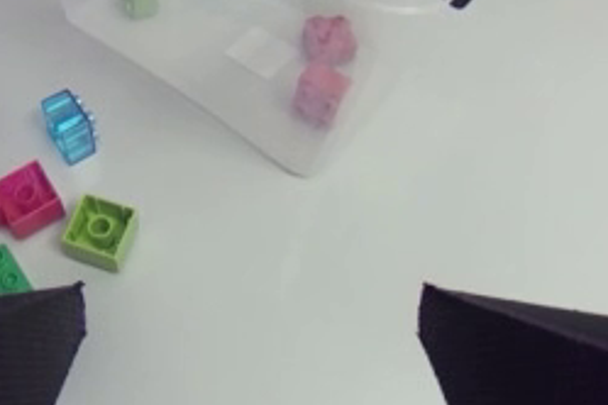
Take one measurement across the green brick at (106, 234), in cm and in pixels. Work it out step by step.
Real size ≈ 3.6 cm
Edges: (69, 222), (130, 242)
Apparent size = √((130 - 69)² + (242 - 222)²) = 64 px
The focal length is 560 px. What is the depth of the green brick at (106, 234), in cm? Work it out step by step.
Depth = focal length · real size / apparent size = 560 · 3.6 / 64 = 31.5 cm
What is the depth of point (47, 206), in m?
0.287
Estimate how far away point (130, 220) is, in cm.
28.7
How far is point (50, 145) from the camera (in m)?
0.336
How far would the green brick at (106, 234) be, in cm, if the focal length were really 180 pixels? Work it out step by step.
Depth = focal length · real size / apparent size = 180 · 3.6 / 64 = 10.1 cm
